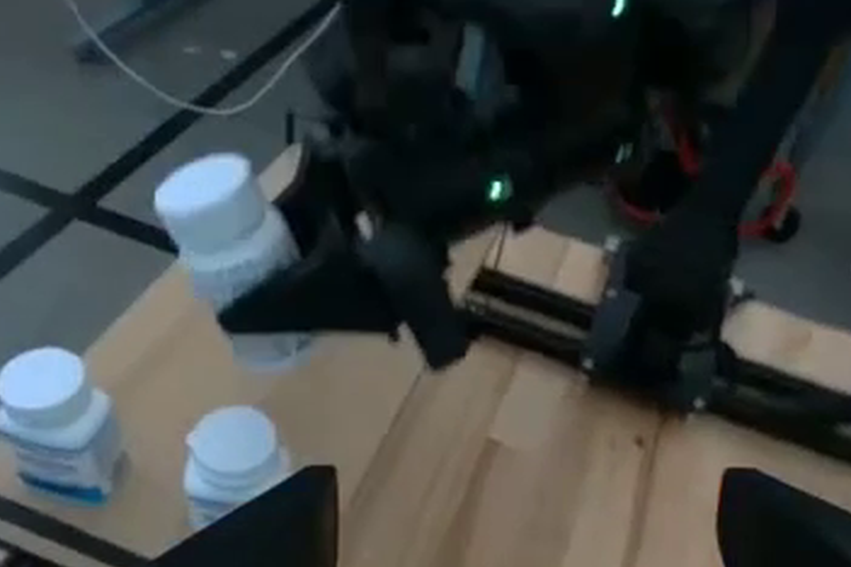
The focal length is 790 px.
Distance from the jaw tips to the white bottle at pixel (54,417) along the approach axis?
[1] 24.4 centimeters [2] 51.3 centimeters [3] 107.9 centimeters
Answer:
1
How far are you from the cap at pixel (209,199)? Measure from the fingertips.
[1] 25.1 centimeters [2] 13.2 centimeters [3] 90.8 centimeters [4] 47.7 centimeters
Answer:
1
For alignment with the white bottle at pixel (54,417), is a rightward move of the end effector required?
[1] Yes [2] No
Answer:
2
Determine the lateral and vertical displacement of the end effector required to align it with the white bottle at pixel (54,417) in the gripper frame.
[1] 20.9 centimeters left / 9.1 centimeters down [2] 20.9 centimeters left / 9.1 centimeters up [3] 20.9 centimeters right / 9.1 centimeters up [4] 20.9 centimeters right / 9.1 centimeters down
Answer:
1
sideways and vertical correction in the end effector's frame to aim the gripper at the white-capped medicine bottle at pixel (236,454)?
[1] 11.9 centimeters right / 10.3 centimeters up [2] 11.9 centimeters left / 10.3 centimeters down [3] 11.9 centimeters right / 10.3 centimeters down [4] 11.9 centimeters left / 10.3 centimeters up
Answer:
2
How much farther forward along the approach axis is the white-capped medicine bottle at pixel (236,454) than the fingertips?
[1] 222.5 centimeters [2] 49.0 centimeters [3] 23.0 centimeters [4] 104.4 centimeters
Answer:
3
